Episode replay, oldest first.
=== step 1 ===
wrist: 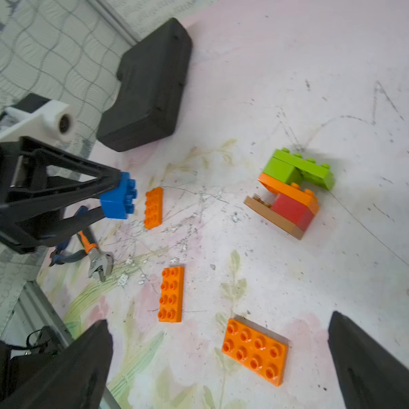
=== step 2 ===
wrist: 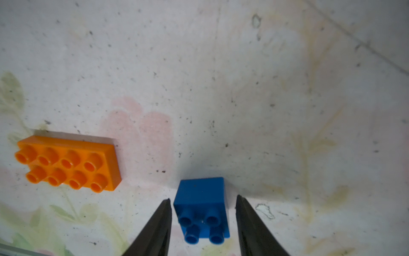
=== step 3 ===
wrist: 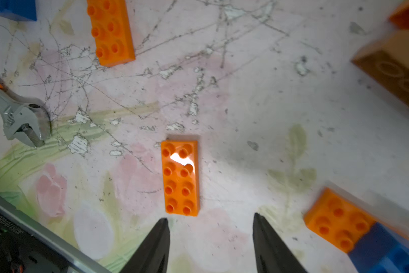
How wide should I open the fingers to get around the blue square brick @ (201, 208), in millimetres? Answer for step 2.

29

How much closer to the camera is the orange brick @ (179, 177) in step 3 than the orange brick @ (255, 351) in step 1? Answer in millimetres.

70

